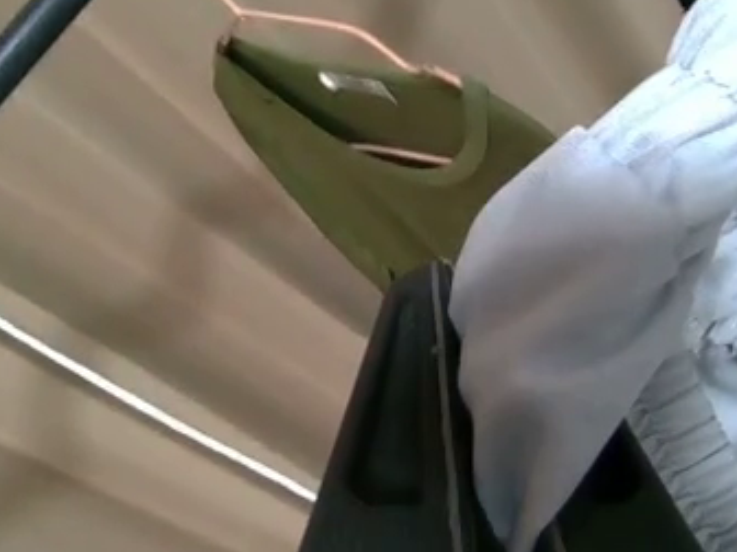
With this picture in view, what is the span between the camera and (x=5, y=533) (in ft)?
2.220

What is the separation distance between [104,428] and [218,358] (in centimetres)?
12.6

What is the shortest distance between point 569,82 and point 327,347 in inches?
17.18

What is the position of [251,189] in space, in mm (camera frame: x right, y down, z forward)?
(-115, -85, 718)

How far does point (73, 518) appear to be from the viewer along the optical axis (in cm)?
70.1

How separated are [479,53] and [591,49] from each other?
0.562ft

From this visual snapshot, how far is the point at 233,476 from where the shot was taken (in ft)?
2.639

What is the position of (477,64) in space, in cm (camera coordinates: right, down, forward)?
(12.1, -23.6, 80.3)

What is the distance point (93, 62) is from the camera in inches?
23.69

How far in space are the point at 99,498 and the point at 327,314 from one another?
0.306 metres

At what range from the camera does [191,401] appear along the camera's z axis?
29.09 inches

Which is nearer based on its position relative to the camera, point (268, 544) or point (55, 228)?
point (55, 228)

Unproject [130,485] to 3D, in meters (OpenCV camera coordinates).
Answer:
(-0.242, 0.213, 0.726)

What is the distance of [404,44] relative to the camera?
0.755m

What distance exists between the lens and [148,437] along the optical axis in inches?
28.62

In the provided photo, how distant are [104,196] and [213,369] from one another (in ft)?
0.662

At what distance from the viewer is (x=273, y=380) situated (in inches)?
30.49

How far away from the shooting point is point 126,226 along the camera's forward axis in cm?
65.0

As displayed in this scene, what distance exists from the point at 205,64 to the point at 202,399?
13.12 inches
